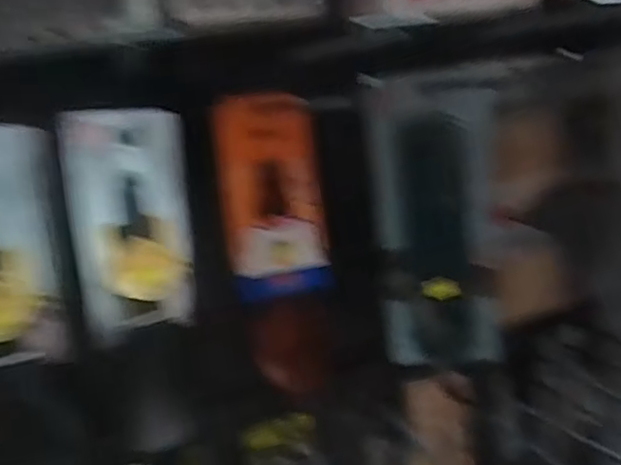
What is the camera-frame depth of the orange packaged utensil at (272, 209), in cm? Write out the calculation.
Edge pixels: (257, 93), (285, 296)
Physical size across the line of sight ~ 17.7 cm
Size in pixels = sqrt((285 - 257)**2 + (296 - 93)**2) = 205 px
Focal length ~ 620 px
Distance from the camera = focal length * physical size / size in pixels = 620 * 17.7 / 205 = 53.5 cm
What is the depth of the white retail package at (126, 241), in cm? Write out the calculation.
Edge pixels: (87, 110), (110, 344)
Physical size across the line of sight ~ 16.6 cm
Size in pixels = sqrt((110 - 87)**2 + (344 - 110)**2) = 235 px
Distance from the camera = focal length * physical size / size in pixels = 620 * 16.6 / 235 = 43.8 cm
